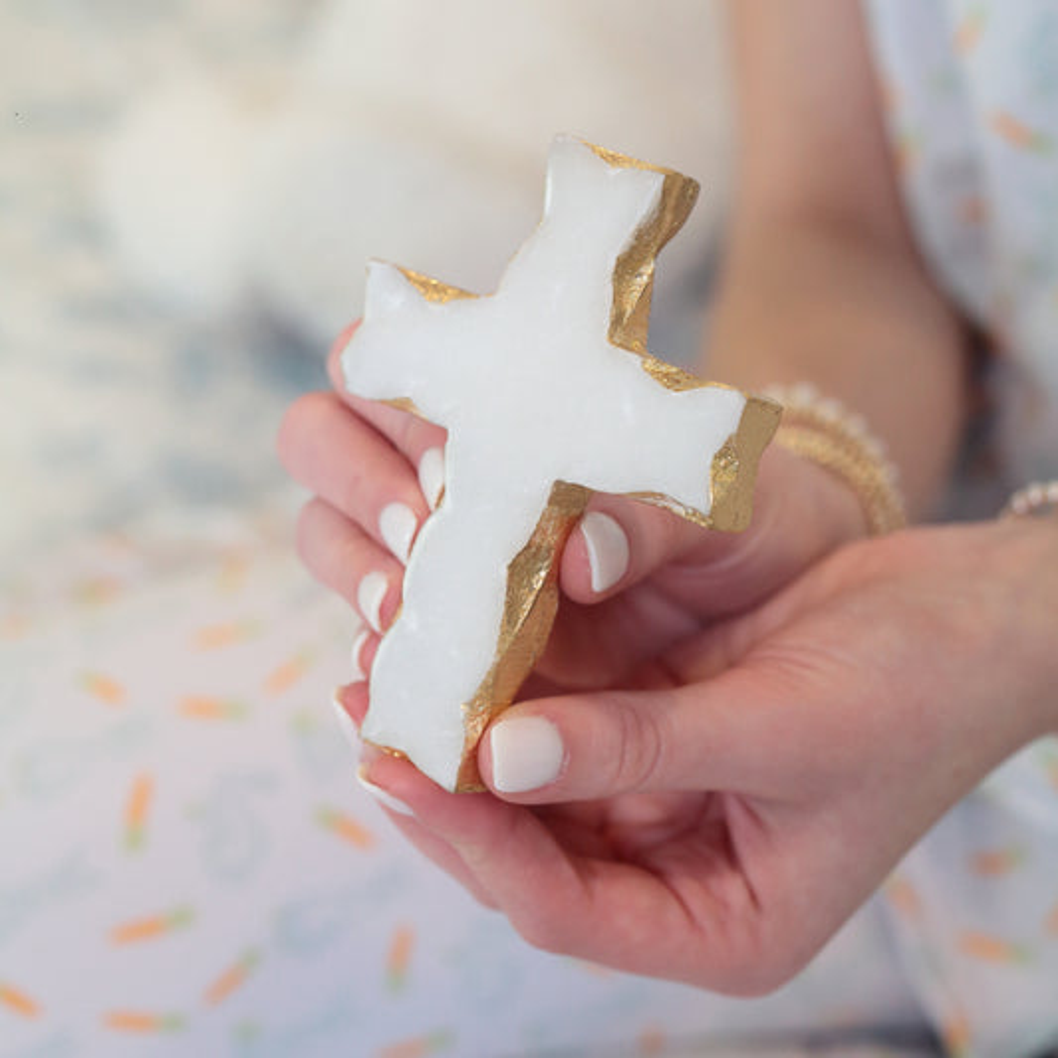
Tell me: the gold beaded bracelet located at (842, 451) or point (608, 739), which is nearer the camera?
Point (608, 739)
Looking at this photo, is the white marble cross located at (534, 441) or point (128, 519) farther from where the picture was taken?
Point (128, 519)
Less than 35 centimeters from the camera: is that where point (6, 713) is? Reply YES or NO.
NO
